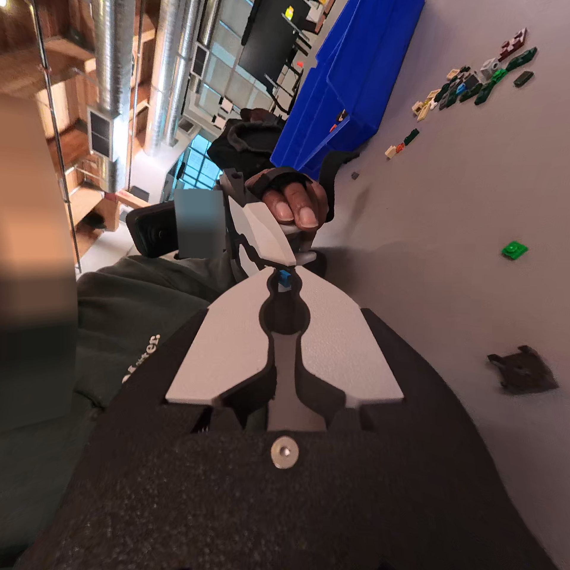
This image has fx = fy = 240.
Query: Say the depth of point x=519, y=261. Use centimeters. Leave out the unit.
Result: 13.2
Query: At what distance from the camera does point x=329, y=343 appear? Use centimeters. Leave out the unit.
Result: 8.0
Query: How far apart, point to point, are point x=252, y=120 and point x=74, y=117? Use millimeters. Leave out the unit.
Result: 3199
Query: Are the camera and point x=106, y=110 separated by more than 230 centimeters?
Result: Yes
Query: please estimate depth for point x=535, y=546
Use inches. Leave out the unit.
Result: 1.6
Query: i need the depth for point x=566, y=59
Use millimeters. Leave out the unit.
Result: 155
